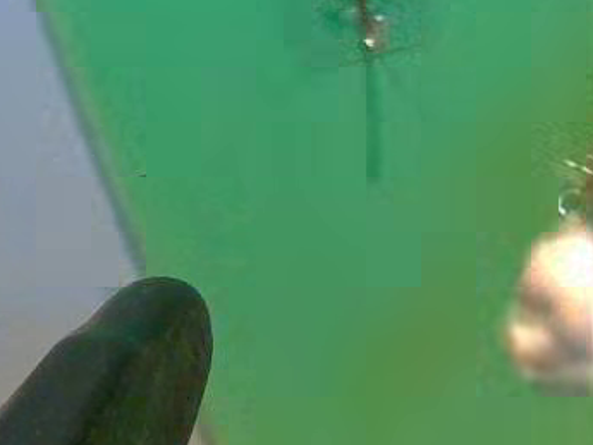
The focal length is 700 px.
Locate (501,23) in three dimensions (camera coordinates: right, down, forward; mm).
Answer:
(66, -65, 226)

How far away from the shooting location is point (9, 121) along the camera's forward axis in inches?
9.31

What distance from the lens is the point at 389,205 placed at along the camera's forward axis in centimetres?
23.3

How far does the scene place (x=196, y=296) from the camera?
0.101 m

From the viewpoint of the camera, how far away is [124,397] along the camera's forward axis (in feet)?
0.233

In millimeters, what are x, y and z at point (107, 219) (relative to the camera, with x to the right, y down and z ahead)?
(-65, -1, 250)

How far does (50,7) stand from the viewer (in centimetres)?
21.2

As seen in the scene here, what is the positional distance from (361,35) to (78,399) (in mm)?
176

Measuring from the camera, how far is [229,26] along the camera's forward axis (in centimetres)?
21.6

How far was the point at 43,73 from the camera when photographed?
0.234m

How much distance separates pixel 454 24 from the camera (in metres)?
0.224

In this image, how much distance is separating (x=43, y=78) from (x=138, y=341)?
0.584ft

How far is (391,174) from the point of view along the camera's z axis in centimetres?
23.1

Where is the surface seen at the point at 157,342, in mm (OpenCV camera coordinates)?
(-16, 14, 81)
